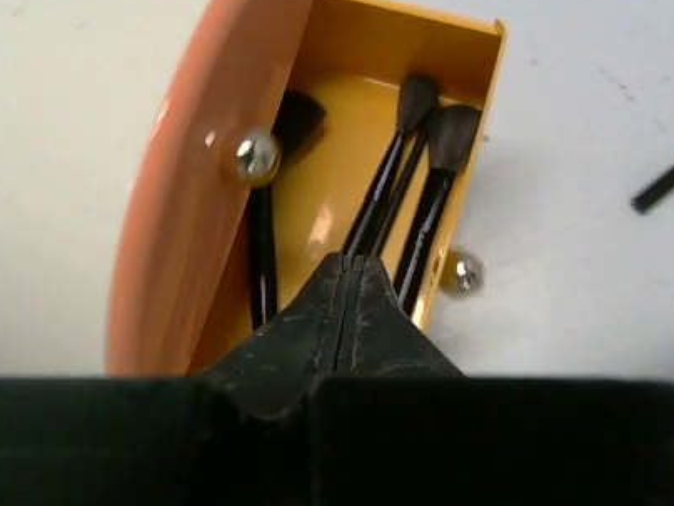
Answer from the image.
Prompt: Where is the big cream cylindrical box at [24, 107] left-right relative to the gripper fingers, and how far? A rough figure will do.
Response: 11 cm to the left

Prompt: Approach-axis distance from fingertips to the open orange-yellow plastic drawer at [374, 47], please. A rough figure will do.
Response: Roughly 19 cm

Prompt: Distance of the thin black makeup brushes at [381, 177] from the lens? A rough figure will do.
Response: Roughly 35 cm

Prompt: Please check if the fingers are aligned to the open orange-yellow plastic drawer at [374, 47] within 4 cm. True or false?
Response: False

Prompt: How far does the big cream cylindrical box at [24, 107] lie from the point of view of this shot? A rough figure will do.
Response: Roughly 20 cm

